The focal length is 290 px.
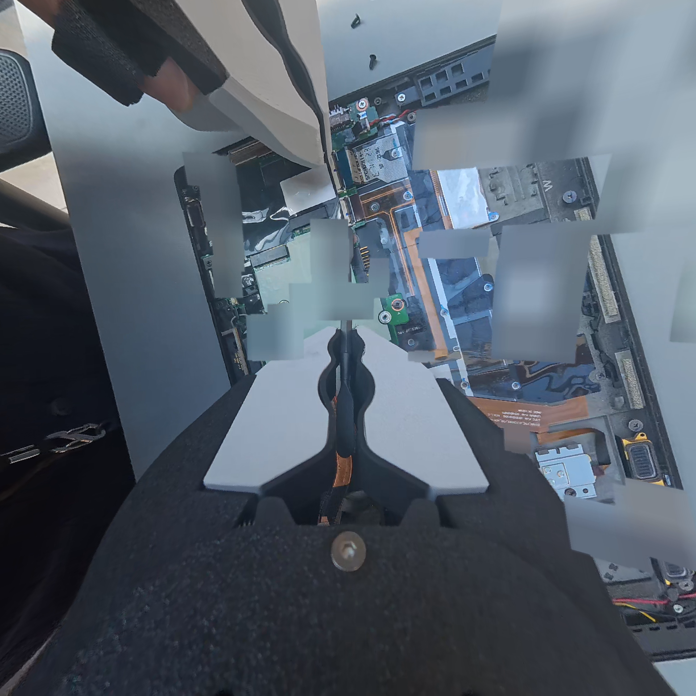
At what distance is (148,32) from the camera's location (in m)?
0.082

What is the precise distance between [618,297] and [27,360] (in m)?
0.330

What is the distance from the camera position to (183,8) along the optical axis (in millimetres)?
82

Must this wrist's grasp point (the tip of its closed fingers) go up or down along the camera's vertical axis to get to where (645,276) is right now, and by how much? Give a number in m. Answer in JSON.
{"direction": "up", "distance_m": 0.027}

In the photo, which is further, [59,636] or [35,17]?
[35,17]

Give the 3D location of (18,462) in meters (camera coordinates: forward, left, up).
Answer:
(0.161, 0.182, -0.063)

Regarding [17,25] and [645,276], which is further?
[17,25]

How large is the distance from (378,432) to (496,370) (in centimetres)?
10.5

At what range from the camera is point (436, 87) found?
0.504 feet

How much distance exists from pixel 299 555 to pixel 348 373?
73 mm

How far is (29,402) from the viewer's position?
0.170 meters

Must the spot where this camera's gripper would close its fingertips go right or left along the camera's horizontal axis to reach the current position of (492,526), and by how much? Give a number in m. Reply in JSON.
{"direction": "right", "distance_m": 0.028}

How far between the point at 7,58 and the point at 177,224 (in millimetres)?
178

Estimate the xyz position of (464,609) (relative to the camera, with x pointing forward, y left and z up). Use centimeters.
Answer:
(4.3, -1.7, -3.9)

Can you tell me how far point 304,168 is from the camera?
0.164 m

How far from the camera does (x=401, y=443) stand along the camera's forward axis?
7.3cm

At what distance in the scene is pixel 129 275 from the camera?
7.77 inches

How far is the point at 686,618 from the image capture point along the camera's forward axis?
0.143 metres

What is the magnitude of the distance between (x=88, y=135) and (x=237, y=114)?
172 mm

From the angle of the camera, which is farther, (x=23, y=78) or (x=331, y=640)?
(x=23, y=78)

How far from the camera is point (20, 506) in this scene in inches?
6.33

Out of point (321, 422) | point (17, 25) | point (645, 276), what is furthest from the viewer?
point (17, 25)

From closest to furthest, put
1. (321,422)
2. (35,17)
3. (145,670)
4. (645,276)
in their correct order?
(145,670), (321,422), (645,276), (35,17)

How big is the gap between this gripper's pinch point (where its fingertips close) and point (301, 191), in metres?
0.086

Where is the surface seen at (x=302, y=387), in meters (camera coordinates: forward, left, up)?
(0.090, 0.014, -0.012)

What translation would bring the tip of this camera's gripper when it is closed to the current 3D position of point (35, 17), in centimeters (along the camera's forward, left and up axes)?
(5.7, 21.5, 22.0)

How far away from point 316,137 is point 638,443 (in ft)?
0.683
